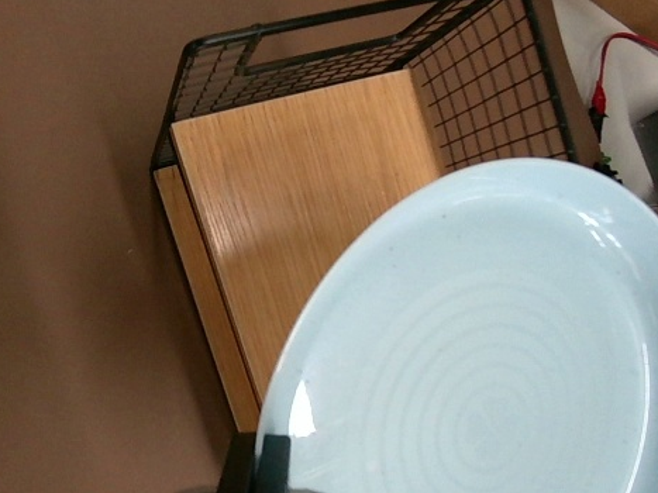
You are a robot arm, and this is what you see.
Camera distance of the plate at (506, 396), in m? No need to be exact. 0.19 metres.
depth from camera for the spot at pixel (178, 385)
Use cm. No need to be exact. 43 centimetres.
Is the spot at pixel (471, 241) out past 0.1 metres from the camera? Yes.
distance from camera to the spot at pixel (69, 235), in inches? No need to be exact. 16 inches.
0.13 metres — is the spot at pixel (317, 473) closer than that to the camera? No.
